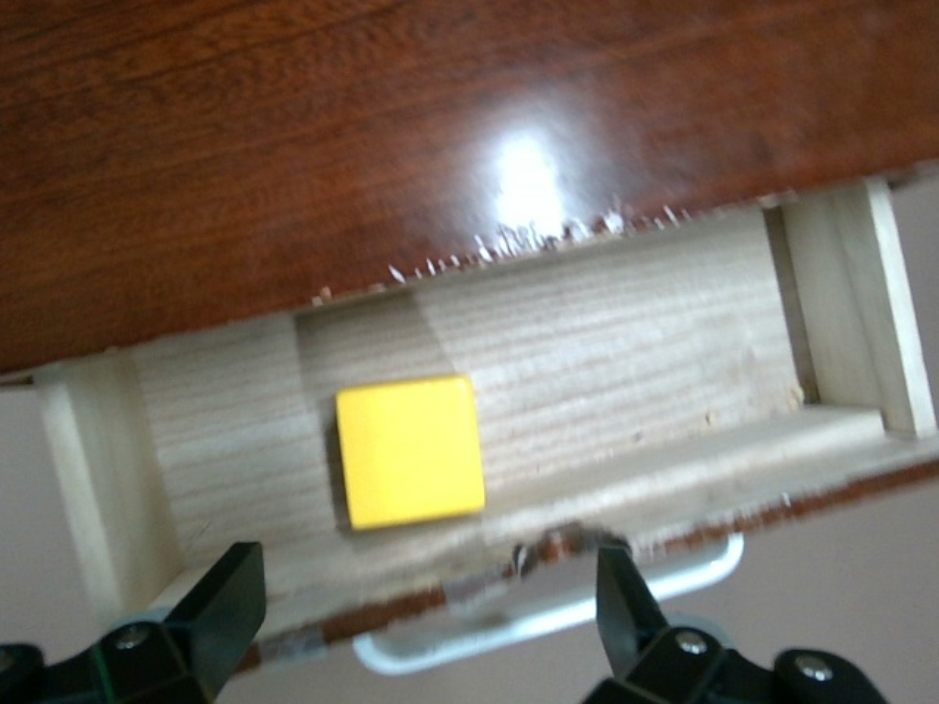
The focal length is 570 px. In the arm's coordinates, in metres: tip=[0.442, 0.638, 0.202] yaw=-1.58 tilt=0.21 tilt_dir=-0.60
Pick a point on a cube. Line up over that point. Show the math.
Cube: at (410, 451)
Where the gripper would land: (428, 521)
Error right in the picture ≈ -0.007 m
Error up in the picture ≈ 0.028 m
Picture right, in the arm's axes = (cos(yaw), sin(yaw)) = (cos(-1.58), sin(-1.58)) = (-0.009, -1.000)
Picture up, in the arm's axes = (-sin(yaw), cos(yaw)) = (1.000, -0.009)
Move = error right × picture right + error up × picture up = -0.007 × (-0.009, -1.000) + 0.028 × (1.000, -0.009) = (0.028, 0.007) m
Target = tip + move = (0.442, 0.638) + (0.028, 0.007) = (0.470, 0.645) m
Length of the move = √(0.028² + 0.007²) = 0.029 m
Lined up already (within 0.02 m)? 0.029 ≥ 0.02, so no
